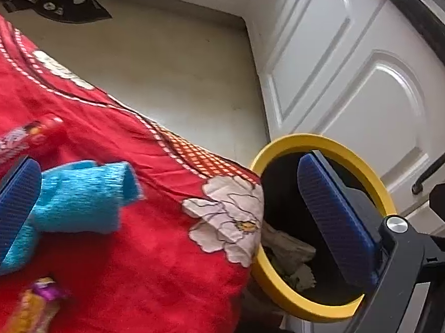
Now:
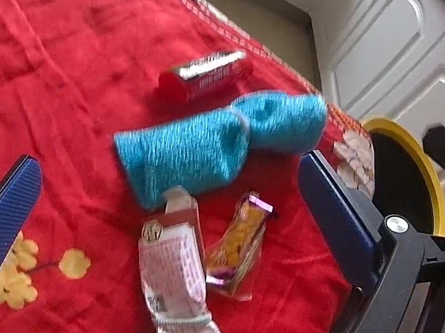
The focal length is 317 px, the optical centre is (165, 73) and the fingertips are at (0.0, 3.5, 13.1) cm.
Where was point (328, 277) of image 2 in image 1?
out of view
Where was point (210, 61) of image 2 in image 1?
[15, 135]
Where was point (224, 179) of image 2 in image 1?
[9, 267]
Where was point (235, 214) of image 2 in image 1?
[18, 301]
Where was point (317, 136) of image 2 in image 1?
[112, 214]
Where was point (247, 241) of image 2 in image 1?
[31, 328]
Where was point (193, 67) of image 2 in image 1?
out of view
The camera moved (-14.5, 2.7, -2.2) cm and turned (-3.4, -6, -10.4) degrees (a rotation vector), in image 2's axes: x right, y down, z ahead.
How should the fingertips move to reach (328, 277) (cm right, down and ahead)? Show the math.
Same point in image 1: out of view, so can't triangulate
Estimated depth ~ 18.1 cm
Right of the camera ~ 12.6 cm
Down from the camera ~ 15.7 cm
Offset = (right, down, depth) - fingertips = (12.6, 15.7, 18.1) - (0.0, 3.5, 13.1) = (12.6, 12.2, 5.0) cm
Between the fingers? no
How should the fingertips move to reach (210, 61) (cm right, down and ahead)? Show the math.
Same point in image 1: (15, 135)
Lens distortion: too large to triangulate
Estimated depth ~ 26.1 cm
Right of the camera = (x - centre x) * depth / focal length = (210 - 165) * 26.1 / 317 = 3.7 cm
Down from the camera = (y - centre y) * depth / focal length = (61 - 73) * 26.1 / 317 = -1.0 cm
Offset = (right, down, depth) - fingertips = (3.7, -1.0, 26.1) - (0.0, 3.5, 13.1) = (3.7, -4.5, 13.0) cm
Between the fingers? no
